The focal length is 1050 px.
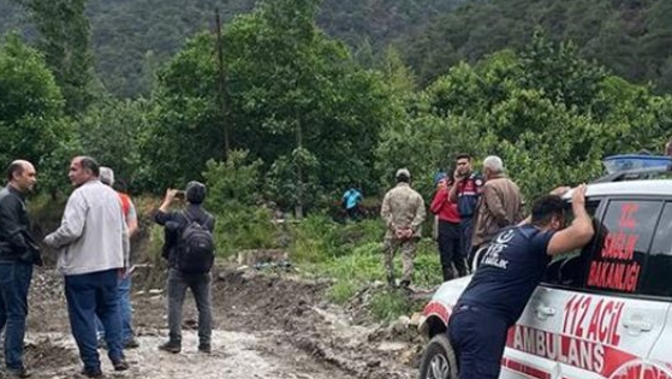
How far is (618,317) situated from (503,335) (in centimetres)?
100

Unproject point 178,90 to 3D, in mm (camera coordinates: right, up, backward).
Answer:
(-4070, 2575, -29020)

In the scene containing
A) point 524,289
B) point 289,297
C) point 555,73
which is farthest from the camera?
point 555,73

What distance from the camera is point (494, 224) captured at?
38.0 feet

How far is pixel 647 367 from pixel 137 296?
52.6 feet

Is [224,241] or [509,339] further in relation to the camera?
[224,241]

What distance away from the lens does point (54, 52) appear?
46.1m

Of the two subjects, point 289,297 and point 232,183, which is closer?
point 289,297

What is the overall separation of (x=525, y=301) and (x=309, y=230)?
17.4 m

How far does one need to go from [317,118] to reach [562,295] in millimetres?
22256

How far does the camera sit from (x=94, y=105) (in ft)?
134

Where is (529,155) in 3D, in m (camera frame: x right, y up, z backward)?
(4.08, 0.73, -21.94)

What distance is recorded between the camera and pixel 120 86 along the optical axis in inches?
2921

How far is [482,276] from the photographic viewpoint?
6.05 meters

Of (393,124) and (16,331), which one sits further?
(393,124)

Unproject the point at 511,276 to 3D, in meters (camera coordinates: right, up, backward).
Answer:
(0.99, -0.49, -5.87)

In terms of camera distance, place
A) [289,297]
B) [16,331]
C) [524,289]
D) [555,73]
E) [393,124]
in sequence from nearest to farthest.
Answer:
[524,289], [16,331], [289,297], [393,124], [555,73]

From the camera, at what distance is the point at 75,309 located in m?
9.96

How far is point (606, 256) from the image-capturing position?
5423 mm

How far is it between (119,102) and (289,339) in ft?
76.8

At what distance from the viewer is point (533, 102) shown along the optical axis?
86.5 ft

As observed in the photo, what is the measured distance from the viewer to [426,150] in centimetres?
2252

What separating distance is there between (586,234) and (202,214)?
658 cm
